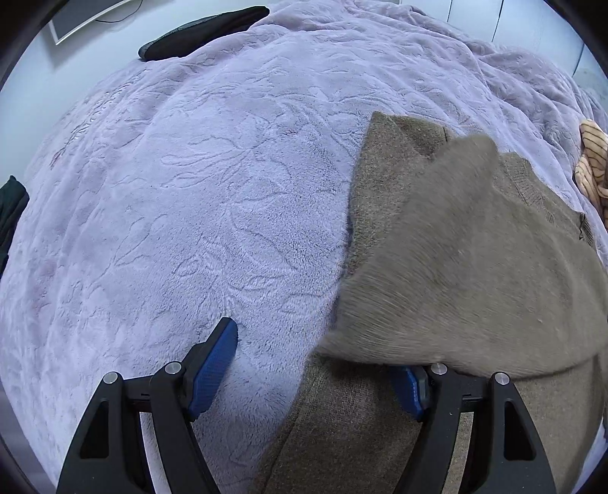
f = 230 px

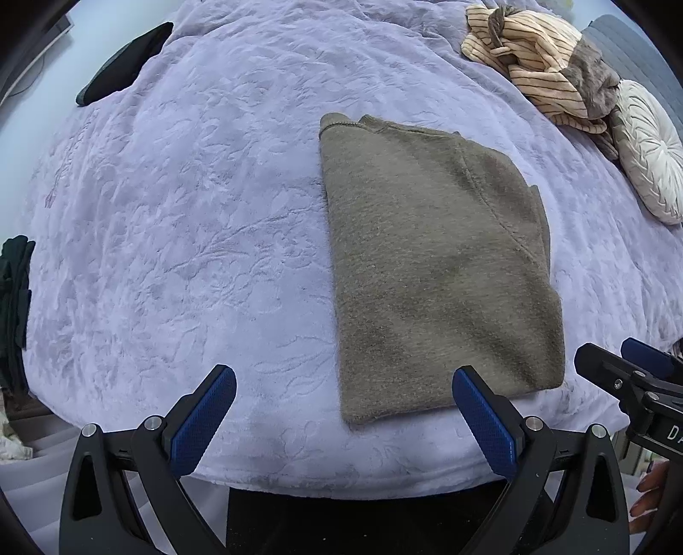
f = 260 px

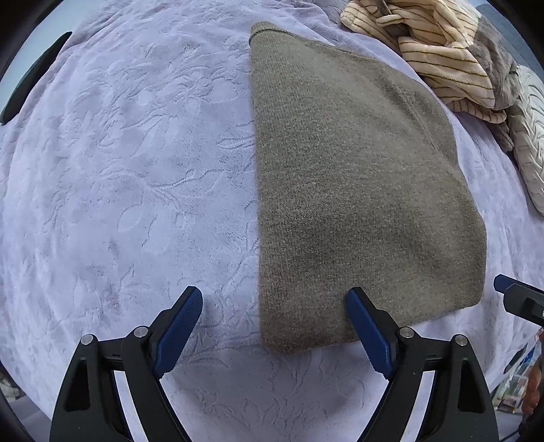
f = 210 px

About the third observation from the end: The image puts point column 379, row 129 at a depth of 16cm.
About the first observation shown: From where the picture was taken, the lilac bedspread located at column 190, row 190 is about 14cm away.
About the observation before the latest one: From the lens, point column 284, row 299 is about 22cm away.
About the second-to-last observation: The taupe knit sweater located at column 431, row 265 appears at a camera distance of 18cm.
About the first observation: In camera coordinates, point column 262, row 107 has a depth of 18cm.
